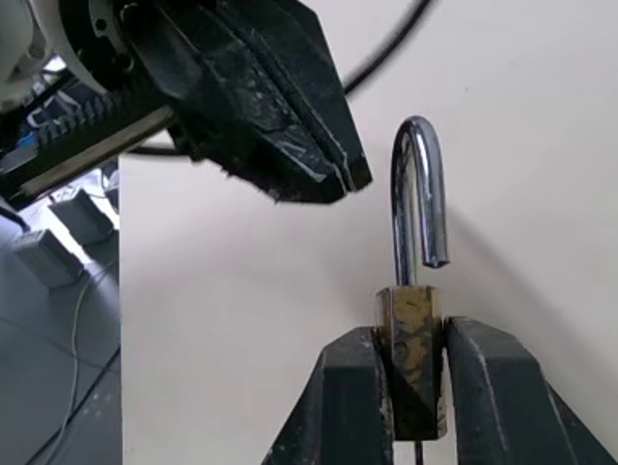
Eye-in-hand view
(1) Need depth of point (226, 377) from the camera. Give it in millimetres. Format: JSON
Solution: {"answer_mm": 286}
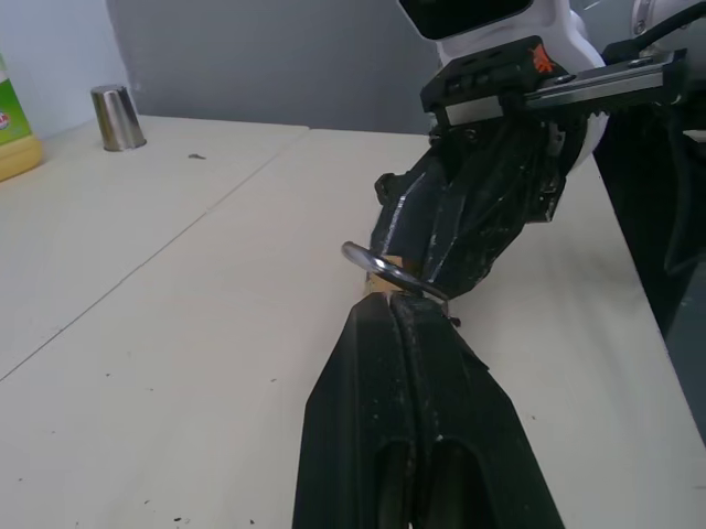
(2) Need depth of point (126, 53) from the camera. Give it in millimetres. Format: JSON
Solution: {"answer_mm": 737}
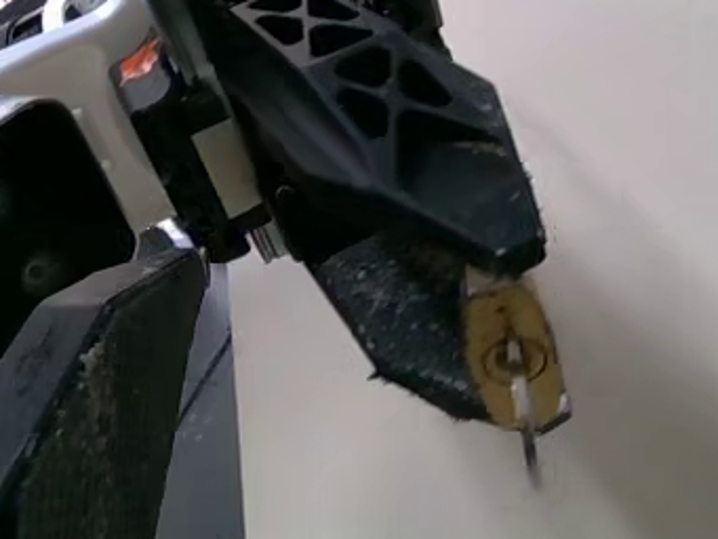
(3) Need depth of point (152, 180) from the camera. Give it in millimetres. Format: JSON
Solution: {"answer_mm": 163}
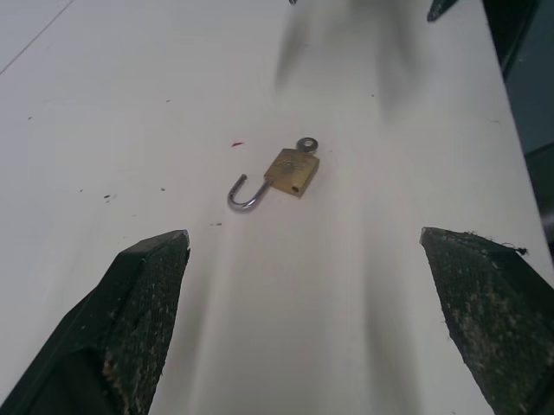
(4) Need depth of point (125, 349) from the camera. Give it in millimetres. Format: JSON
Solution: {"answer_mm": 63}
